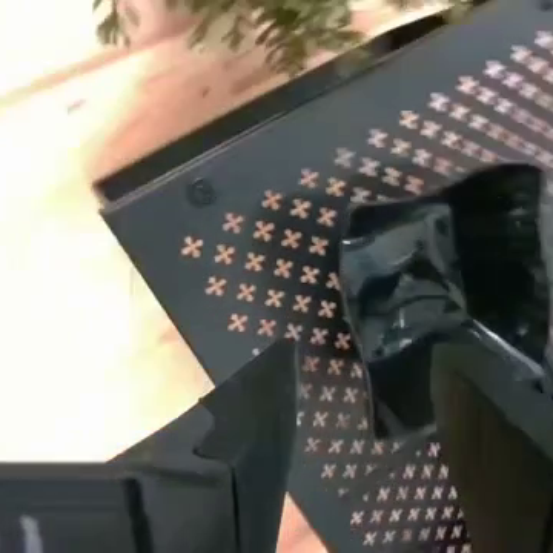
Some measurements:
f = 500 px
| the plant seen at 300,28 left-right relation to gripper | left |
| vertical TCP jog to the plant seen at 300,28 in wrist frame | up by 8.2 centimeters |
| forward reach from fingertips to the plant seen at 300,28 | 11.5 centimeters |
